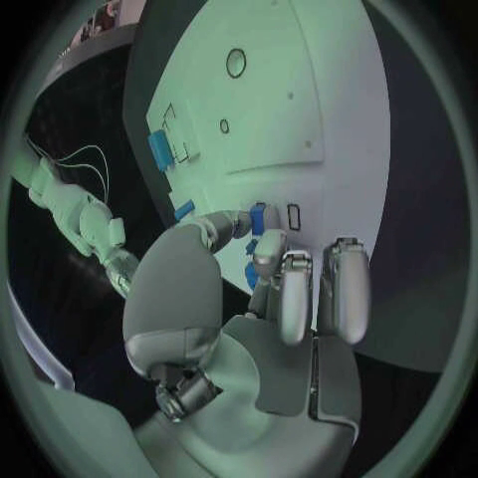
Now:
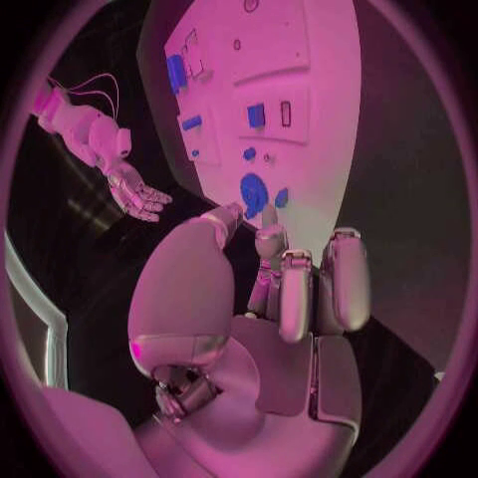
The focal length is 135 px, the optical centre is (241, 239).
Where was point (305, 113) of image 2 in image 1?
[317, 216]
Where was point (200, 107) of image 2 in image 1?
[191, 193]
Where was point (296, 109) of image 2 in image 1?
[306, 212]
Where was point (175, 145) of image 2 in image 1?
[171, 220]
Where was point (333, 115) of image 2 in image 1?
[350, 217]
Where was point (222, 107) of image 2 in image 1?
[216, 197]
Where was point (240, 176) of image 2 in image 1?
[244, 265]
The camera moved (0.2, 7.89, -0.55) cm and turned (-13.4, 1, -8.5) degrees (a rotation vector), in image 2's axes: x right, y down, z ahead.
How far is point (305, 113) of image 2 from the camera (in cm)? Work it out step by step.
Match in image 1: (317, 216)
Lens distortion: too large to triangulate
Depth ≈ 11.2 cm
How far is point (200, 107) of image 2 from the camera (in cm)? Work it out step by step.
Match in image 1: (191, 193)
Lens distortion: too large to triangulate
Depth ≈ 21.4 cm
